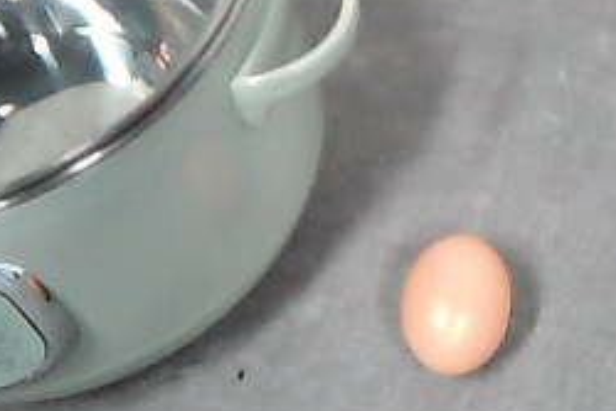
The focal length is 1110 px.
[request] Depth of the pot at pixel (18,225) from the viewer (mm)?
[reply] 360 mm.
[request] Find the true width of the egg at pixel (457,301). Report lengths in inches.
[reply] 1.7 in.
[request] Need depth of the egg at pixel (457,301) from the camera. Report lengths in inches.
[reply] 16.5 in.
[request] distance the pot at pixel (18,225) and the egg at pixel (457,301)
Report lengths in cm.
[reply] 16.1 cm.
